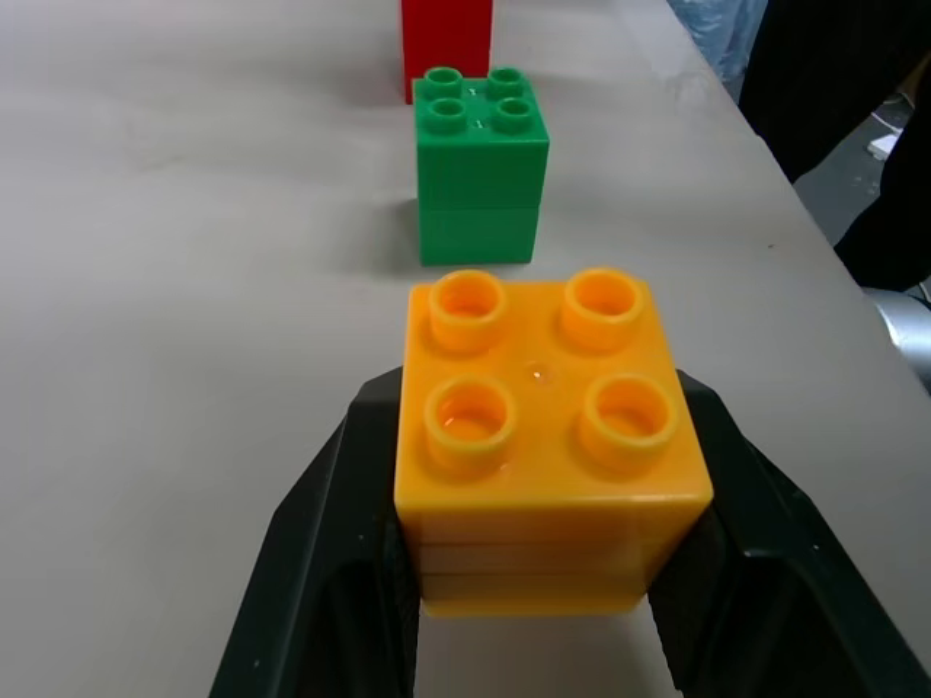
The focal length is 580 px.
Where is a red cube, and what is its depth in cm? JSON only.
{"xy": [447, 44], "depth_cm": 19.4}
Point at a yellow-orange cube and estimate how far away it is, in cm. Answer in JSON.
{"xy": [549, 444], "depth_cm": 6.4}
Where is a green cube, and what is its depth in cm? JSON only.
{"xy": [480, 166], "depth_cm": 13.6}
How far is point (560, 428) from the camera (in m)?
0.065
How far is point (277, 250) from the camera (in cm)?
15.8
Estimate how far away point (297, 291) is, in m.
0.149
